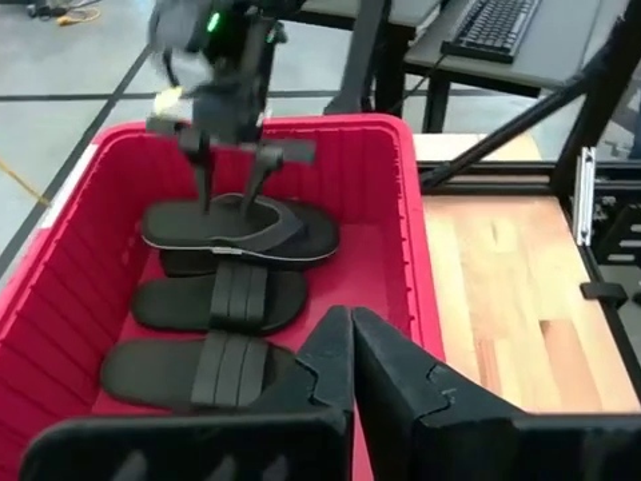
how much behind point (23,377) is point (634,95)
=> It's 43.6 inches farther away.
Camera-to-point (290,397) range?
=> About 2.4 inches.
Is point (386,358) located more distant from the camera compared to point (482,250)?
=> no
